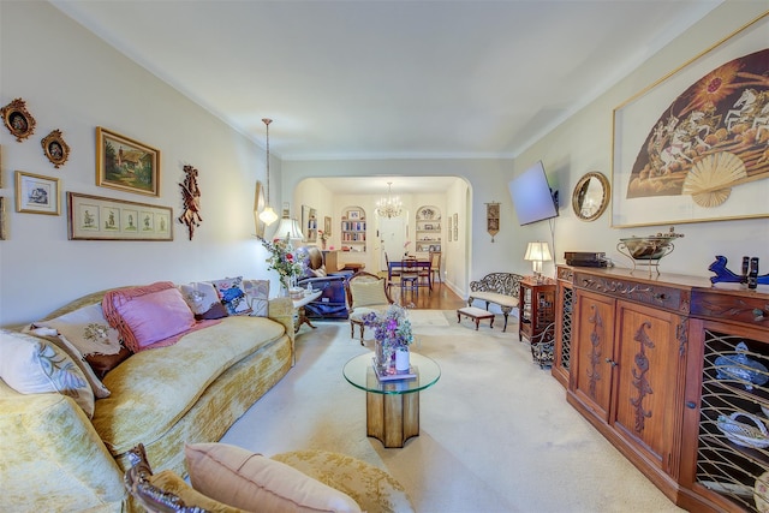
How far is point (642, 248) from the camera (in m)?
1.975
